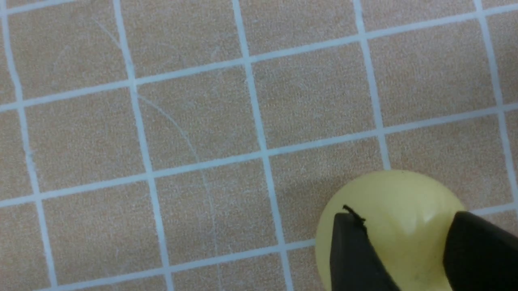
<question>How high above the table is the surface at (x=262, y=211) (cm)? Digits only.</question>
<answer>0.0</answer>
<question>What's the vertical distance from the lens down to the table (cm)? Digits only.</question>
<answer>15.1</answer>
